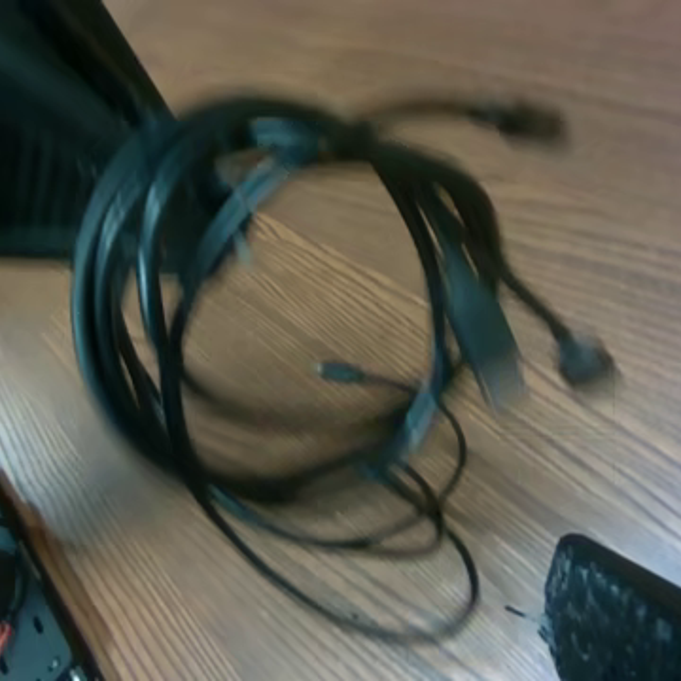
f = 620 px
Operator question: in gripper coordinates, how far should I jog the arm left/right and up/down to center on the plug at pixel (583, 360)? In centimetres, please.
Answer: Go 20.9 cm to the right and 10.3 cm down.
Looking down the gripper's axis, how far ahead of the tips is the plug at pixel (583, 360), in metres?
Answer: About 0.277 m along the axis.
